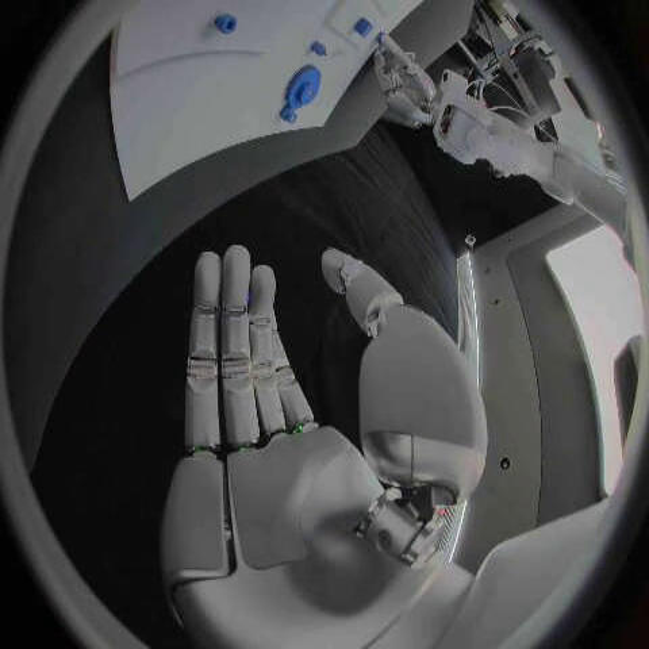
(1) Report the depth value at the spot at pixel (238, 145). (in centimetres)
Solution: 20 centimeters.
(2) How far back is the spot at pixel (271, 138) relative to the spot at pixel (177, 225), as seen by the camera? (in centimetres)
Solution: Approximately 3 centimeters.
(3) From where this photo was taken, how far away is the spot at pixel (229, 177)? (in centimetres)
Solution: Approximately 24 centimeters.
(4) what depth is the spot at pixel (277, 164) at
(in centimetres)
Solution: About 34 centimeters from the camera.
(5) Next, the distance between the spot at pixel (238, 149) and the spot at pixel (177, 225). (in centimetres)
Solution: Around 13 centimeters, point to point.
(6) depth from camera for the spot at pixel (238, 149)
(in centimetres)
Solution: It's about 21 centimeters away.
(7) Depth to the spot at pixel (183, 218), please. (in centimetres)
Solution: 21 centimeters, roughly.
